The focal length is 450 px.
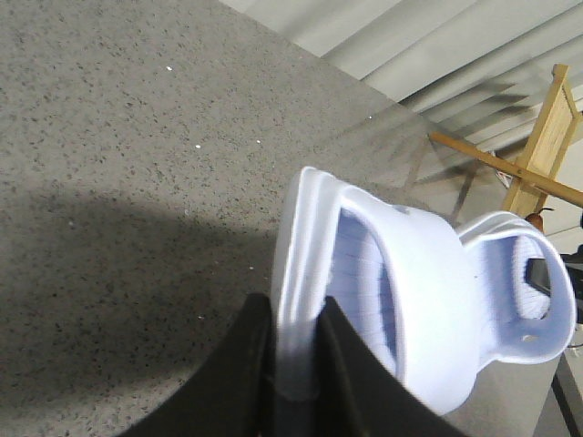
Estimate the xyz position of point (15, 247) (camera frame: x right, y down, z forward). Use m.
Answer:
(-0.135, 0.023, 0.222)

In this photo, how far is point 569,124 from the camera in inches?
42.67

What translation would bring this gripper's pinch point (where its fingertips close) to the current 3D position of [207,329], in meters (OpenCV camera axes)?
(-0.056, 0.052, 0.181)

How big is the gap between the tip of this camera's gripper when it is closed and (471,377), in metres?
0.067

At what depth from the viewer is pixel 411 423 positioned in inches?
2.54

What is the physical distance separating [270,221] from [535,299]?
23.4cm

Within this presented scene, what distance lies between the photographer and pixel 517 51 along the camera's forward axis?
831mm

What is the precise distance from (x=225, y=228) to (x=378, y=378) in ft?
0.915

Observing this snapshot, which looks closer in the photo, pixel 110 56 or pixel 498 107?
pixel 110 56

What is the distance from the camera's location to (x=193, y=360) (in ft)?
0.921

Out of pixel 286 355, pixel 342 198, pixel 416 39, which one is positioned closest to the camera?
pixel 286 355

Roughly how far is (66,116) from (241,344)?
237mm

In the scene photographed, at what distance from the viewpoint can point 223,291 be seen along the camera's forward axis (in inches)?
12.68

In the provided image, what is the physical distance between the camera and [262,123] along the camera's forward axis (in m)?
0.449

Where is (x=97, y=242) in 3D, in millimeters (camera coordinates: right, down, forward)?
(-110, 24, 257)

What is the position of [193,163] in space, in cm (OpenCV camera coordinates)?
(-7.6, -2.9, 34.6)

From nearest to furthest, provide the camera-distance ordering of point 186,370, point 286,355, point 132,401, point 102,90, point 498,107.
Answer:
point 286,355, point 132,401, point 186,370, point 102,90, point 498,107

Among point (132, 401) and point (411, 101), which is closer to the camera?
point (132, 401)

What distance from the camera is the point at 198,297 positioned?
0.990 ft

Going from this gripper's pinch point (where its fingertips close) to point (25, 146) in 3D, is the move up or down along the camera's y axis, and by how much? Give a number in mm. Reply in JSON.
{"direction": "up", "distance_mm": 62}

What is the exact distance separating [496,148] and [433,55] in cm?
72.7

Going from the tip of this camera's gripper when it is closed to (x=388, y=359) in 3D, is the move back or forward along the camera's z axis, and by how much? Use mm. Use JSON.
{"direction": "forward", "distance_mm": 33}

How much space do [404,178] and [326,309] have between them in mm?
668

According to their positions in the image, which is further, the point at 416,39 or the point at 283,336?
the point at 416,39

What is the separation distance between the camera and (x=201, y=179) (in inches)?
13.64

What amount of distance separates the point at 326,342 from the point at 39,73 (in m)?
0.257

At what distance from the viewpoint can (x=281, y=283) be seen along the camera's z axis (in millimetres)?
102
